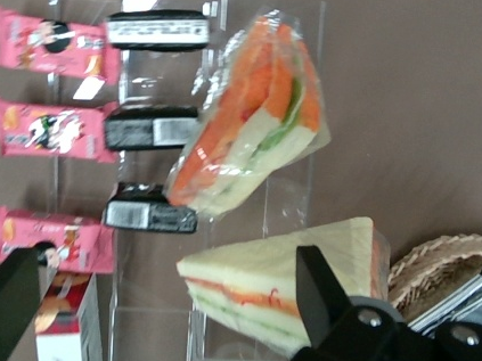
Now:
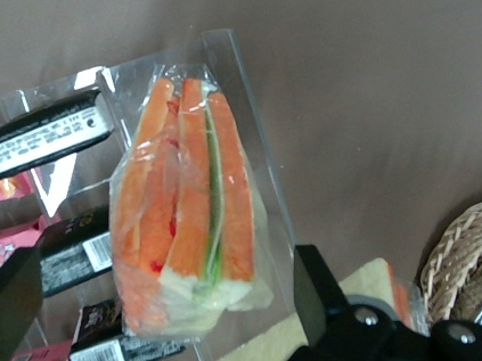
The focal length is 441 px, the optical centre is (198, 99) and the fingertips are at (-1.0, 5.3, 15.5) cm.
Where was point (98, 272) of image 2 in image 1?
[156, 147]
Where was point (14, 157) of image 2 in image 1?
[132, 35]
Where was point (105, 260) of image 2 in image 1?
[165, 139]
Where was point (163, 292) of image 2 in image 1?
[238, 139]
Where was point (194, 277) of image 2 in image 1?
[277, 121]
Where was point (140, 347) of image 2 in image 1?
[163, 217]
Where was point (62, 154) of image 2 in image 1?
[167, 47]
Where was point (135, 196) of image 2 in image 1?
[248, 67]
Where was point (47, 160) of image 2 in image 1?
[154, 47]
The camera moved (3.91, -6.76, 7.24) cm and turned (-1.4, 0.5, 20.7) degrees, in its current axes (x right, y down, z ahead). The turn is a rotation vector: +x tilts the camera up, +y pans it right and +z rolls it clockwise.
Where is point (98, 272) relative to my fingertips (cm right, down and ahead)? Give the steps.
In image 1: (156, 147)
Lens distortion: small
With the camera's turn undone = (156, 147) rotated by (1.4, -0.5, -20.7) degrees = (170, 149)
Disparity in y = 149 - 272 = -123 px
Pixels from centre = 149 - 99 = 50 px
Depth = (focal length × move down - pixels from centre × move ahead) / disparity = (441 × (-6.76) - 50 × 7.24) / (-123) = (-2981.16 - 362) / (-123) = -3343.16 / (-123) = 27.2 cm
Right of the camera = (x - centre x) × depth / focal length = (98 - 198) × 27.2 / 441 = -6.2 cm
Down from the camera = (y - centre y) × depth / focal length = (272 - 99) × 27.2 / 441 = 10.7 cm
From the fingertips = (right, down, depth) - fingertips = (-6.2, 10.7, 27.2) - (-1.0, 5.3, 15.5) = (-5.2, 5.4, 11.7) cm
Between the fingers? no
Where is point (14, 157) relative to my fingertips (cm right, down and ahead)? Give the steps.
In image 1: (132, 35)
Lens distortion: small
With the camera's turn undone = (132, 35) rotated by (1.4, -0.5, -20.7) degrees = (108, 52)
Disparity in y = 52 - 157 = -105 px
Pixels from centre = 52 - 99 = -47 px
Depth = (focal length × move down - pixels from centre × move ahead) / disparity = (441 × (-6.76) - (-47) × 7.24) / (-105) = (-2981.16 - (-340.28)) / (-105) = -2640.88 / (-105) = 25.2 cm
Right of the camera = (x - centre x) × depth / focal length = (14 - 198) × 25.2 / 441 = -10.5 cm
Down from the camera = (y - centre y) × depth / focal length = (157 - 99) × 25.2 / 441 = 3.3 cm
From the fingertips = (right, down, depth) - fingertips = (-10.5, 3.3, 25.2) - (-1.0, 5.3, 15.5) = (-9.5, -2.0, 9.7) cm
Between the fingers? no
